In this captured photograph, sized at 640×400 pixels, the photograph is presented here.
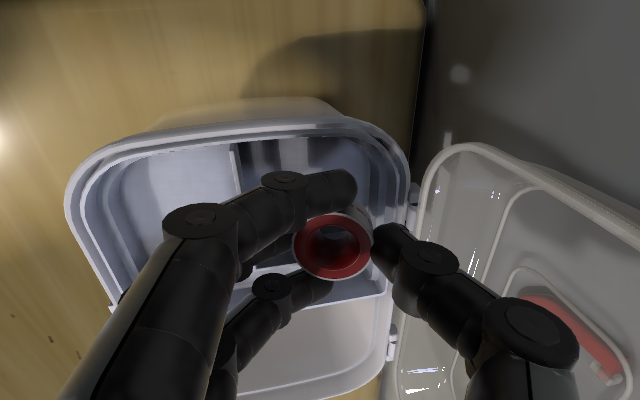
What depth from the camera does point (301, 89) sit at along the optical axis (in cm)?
20.4

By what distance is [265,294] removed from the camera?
12.2cm

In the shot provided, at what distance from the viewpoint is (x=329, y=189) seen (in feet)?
0.36

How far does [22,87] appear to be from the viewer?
175 mm

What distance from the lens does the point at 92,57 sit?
6.85 inches

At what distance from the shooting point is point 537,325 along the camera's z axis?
82mm

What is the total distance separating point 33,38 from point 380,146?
0.18m

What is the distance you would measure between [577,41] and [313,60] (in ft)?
0.43

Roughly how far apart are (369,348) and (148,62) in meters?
0.24

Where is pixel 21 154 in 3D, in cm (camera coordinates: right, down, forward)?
(-17.9, -2.7, 19.3)

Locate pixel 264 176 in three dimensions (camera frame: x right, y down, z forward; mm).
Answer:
(-18, -8, 106)

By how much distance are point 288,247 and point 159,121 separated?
97 millimetres

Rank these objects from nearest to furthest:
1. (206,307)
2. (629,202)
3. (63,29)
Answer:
(206,307) < (629,202) < (63,29)

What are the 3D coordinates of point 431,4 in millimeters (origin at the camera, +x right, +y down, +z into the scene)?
(68, -120, 197)

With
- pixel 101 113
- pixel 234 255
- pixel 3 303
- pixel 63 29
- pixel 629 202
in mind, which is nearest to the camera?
pixel 234 255

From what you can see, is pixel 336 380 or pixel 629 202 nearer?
pixel 629 202

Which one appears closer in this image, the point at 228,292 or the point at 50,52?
the point at 228,292

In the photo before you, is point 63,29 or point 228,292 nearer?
point 228,292

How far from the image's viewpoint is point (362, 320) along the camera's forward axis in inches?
9.76

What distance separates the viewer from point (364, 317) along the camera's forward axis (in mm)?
241

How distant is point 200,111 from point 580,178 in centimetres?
17.2

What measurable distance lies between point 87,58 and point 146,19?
0.129 ft

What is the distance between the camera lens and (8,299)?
245mm
